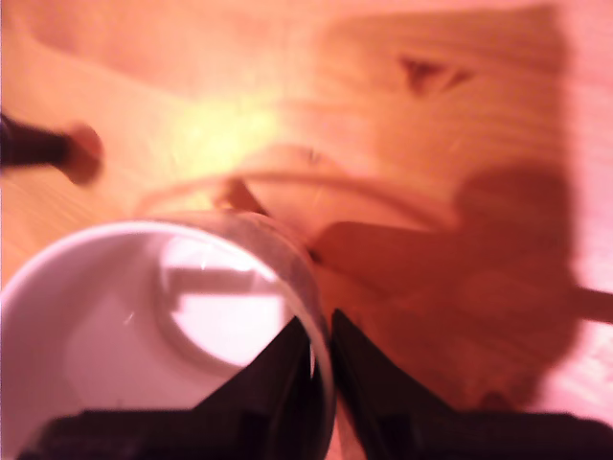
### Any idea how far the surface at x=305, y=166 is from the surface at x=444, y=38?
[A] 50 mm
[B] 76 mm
[B] 76 mm

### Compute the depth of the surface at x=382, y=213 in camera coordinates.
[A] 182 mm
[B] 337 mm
[A] 182 mm

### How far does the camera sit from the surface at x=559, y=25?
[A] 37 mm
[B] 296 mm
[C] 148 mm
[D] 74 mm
[C] 148 mm

